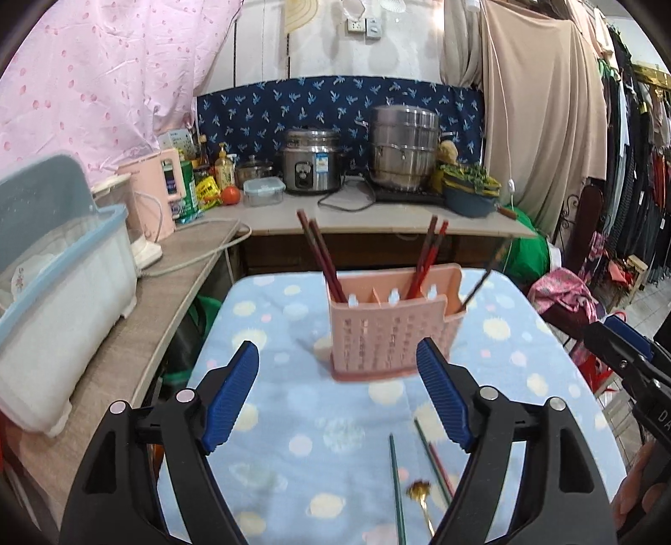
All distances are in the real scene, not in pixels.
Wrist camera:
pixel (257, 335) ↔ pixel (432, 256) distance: 313 mm.
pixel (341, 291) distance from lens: 318 mm.
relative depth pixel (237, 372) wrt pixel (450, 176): -740 mm.
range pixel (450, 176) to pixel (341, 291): 751 mm.
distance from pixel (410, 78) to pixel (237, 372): 1488 mm.
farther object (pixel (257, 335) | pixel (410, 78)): Pixel (410, 78).
